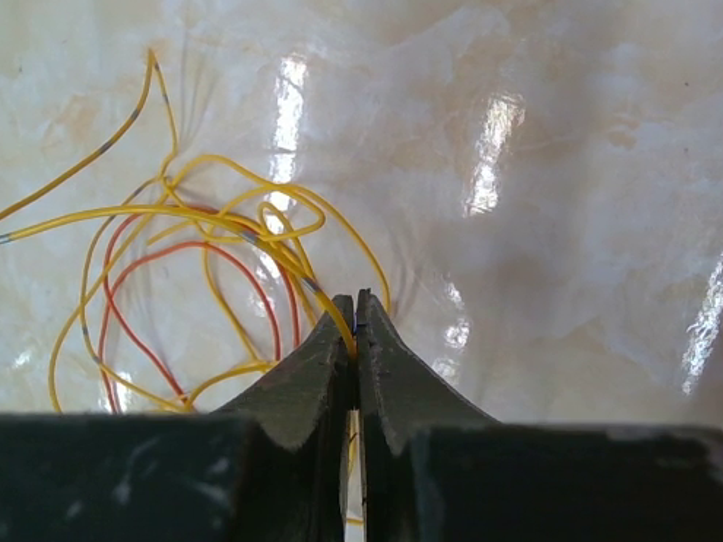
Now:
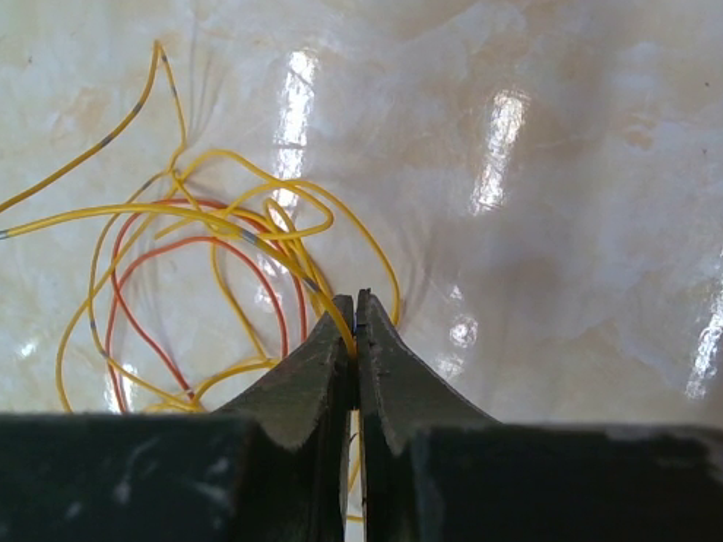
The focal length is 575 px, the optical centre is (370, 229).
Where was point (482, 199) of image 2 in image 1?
[470, 200]
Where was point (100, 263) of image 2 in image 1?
[91, 270]
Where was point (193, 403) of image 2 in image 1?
[187, 408]
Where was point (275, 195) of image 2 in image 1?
[267, 198]
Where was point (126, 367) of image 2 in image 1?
[120, 373]
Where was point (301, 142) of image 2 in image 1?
[290, 147]
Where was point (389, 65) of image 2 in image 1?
[376, 69]
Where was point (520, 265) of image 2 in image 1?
[508, 265]
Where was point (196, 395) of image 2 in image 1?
[189, 399]
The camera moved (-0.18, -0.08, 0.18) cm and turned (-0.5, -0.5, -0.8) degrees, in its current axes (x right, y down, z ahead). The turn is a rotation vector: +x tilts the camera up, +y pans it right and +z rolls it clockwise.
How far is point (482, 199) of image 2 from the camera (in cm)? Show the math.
Match in image 1: (470, 200)
Lens distortion: small
Corrected for the turn = (470, 200) rotated by (0.5, 0.5, 0.8) degrees = (476, 196)
Parallax in x = 476 - 482 = -6 px, too small to triangulate
Depth by eye ~ 17.6 cm
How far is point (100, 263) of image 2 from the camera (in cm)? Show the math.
Match in image 1: (91, 270)
Lens distortion: small
Corrected for the turn = (91, 270) rotated by (0.5, 0.5, 0.8) degrees = (97, 261)
Parallax in x = 97 - 100 = -3 px, too small to triangulate
Depth by eye ~ 24.8 cm
